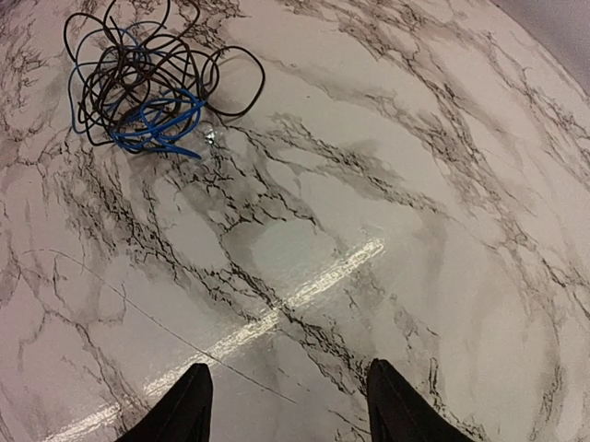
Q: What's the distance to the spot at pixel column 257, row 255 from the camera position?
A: Roughly 175 mm.
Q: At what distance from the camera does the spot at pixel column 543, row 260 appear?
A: Roughly 169 mm.
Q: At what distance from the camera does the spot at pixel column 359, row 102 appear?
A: Roughly 207 mm.
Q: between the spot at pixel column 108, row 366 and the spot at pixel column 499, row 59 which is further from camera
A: The spot at pixel column 499, row 59.
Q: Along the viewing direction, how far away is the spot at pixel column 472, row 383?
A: Roughly 147 mm.
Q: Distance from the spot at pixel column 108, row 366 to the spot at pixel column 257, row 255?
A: Roughly 114 mm.
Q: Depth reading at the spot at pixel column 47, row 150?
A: Roughly 203 mm.
